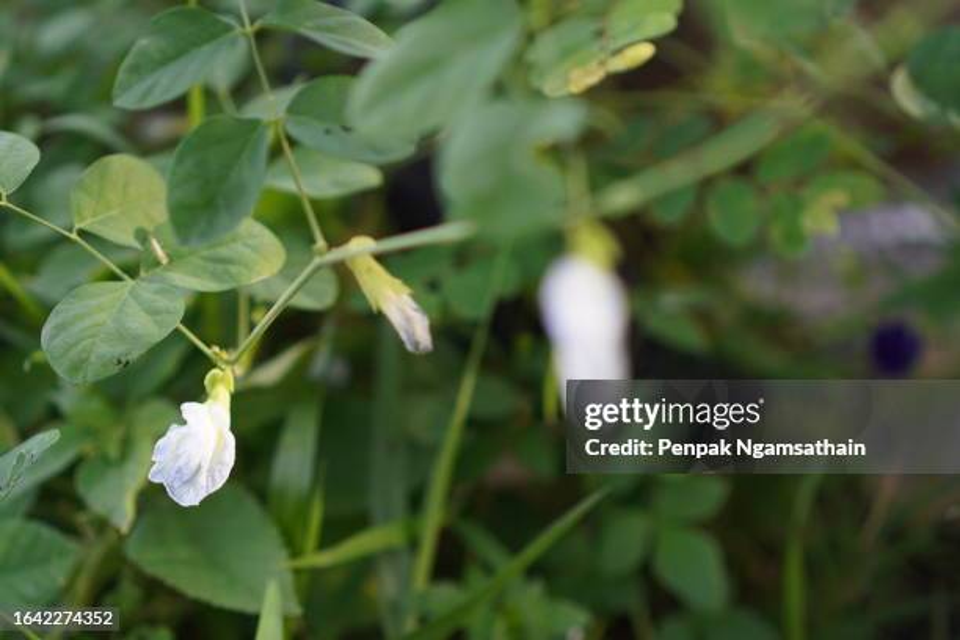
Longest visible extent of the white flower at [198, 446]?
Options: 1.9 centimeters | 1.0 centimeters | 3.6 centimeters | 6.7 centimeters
3.6 centimeters
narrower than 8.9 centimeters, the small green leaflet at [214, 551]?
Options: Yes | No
Yes
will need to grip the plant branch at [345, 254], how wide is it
0.3 centimeters
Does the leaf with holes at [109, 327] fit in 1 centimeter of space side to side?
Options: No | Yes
No
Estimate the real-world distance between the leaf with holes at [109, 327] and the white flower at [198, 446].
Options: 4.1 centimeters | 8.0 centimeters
4.1 centimeters
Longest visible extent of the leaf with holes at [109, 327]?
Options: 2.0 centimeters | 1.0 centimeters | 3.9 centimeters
3.9 centimeters
